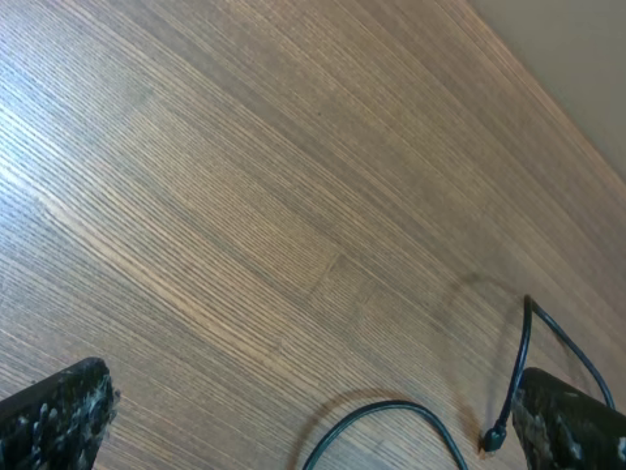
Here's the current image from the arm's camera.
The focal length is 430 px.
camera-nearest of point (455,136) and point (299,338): point (299,338)
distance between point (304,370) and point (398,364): 75 millimetres
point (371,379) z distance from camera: 300 millimetres
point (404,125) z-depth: 346 millimetres
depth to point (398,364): 311 millimetres
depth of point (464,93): 380 millimetres
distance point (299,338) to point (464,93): 265 millimetres
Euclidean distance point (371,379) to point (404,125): 201 millimetres
